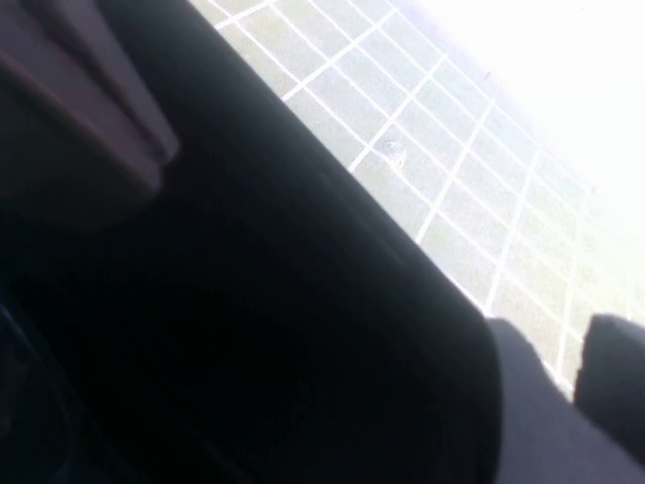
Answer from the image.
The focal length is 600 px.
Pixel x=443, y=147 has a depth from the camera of 0.37 metres.
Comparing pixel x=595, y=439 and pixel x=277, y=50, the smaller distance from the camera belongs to pixel x=595, y=439.
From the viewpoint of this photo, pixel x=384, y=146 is 0.33 metres away.
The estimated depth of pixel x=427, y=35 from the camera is 0.45 metres.
